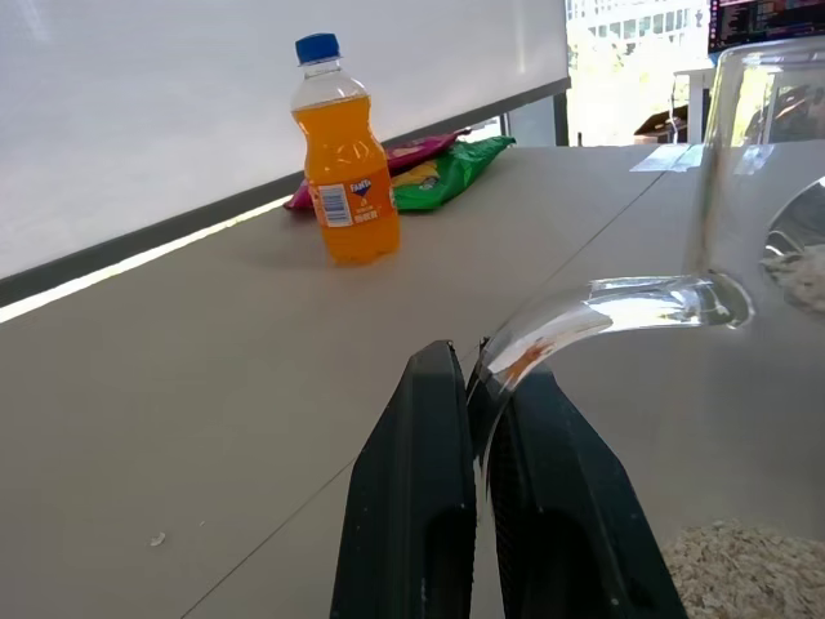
(1) length the orange bottle please
Give it in mm.
Solution: Approximately 167 mm.
(2) Quick one: is the orange bottle under 90 mm wide?
Solution: Yes.
